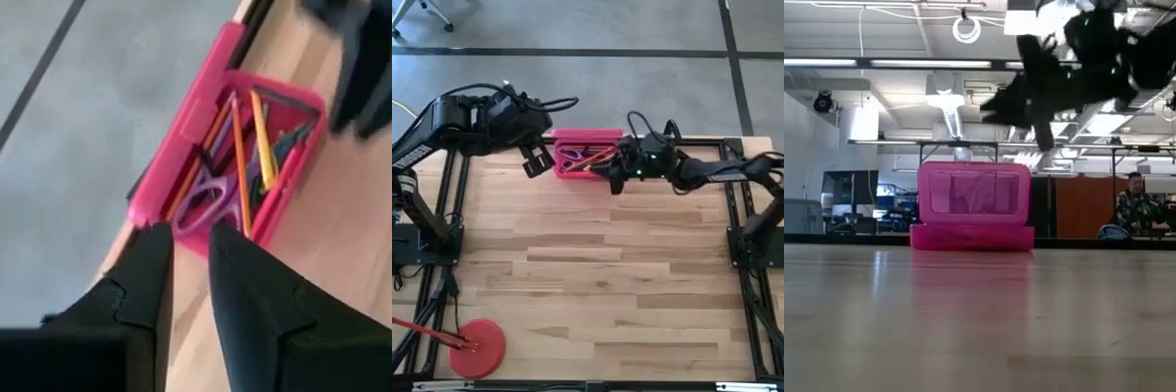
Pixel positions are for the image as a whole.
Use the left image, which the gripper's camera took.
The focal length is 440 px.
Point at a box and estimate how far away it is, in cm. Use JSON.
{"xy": [196, 126], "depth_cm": 39.4}
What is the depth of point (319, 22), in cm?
34.0
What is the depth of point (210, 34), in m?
1.635
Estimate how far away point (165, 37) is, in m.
1.722
